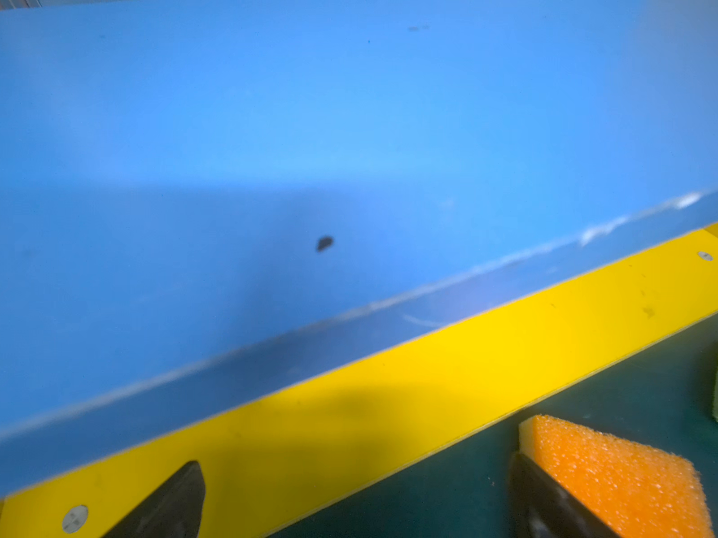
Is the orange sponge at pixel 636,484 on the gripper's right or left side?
right
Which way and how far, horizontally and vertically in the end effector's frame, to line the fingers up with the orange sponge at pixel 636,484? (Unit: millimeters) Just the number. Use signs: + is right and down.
131, 44
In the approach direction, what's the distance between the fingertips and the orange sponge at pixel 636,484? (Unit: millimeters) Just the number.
24
